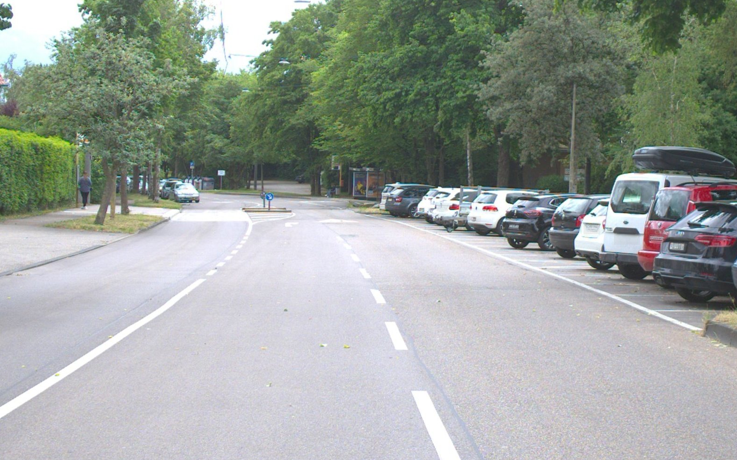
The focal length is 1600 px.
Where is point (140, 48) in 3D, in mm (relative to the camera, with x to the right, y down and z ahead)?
(-7244, -5742, 50850)

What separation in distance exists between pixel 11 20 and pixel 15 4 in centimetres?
26

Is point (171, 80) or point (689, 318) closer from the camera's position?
point (689, 318)

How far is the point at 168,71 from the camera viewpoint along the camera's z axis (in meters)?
52.2

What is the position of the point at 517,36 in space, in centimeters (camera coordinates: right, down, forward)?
(655, -847, 7037)

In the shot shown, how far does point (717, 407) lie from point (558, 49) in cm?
4865

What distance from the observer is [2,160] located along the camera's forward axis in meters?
49.8

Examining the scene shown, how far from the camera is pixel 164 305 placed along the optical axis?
1971 cm

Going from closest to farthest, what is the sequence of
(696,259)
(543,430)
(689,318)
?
1. (543,430)
2. (689,318)
3. (696,259)

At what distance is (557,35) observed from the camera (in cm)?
5776

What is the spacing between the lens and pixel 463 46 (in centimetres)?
7105

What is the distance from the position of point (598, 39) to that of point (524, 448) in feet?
165

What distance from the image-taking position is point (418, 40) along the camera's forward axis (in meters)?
73.7

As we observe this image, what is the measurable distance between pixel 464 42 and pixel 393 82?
149 inches

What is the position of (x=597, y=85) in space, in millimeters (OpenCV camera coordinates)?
(8461, -5310, 59167)

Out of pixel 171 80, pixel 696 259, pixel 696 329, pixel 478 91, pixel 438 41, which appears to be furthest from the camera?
pixel 438 41

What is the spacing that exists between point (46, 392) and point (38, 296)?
9643mm

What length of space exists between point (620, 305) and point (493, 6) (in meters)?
51.7

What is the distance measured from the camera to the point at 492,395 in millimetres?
11567

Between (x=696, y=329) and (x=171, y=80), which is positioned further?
(x=171, y=80)

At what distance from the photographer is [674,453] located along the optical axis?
917cm

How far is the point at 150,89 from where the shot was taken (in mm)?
49831

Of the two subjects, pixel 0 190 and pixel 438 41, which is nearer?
pixel 0 190
